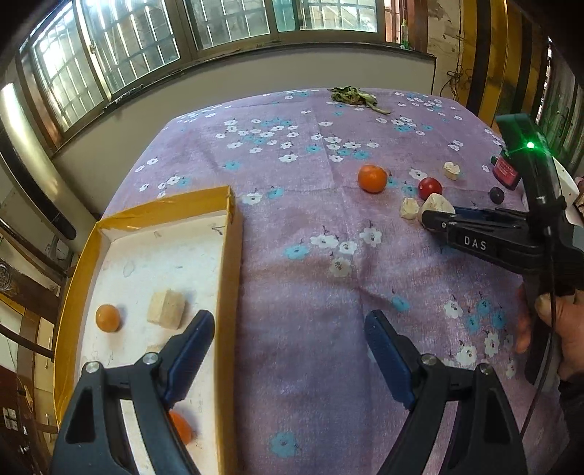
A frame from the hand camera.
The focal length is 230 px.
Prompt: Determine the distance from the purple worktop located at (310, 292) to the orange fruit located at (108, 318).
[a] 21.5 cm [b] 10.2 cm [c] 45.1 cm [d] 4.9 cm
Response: [a] 21.5 cm

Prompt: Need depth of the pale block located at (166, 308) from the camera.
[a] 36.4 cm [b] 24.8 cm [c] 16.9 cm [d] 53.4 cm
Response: [c] 16.9 cm

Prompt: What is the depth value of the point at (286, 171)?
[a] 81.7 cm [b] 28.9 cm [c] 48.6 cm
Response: [b] 28.9 cm

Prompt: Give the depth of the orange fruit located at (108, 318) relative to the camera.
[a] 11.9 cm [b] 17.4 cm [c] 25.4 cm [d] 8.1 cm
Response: [b] 17.4 cm

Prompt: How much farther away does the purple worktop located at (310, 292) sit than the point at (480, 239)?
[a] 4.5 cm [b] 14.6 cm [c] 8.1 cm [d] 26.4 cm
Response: [c] 8.1 cm

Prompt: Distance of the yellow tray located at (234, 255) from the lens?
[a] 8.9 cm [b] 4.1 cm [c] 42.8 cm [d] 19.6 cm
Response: [d] 19.6 cm

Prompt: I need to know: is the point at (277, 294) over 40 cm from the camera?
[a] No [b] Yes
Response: [a] No

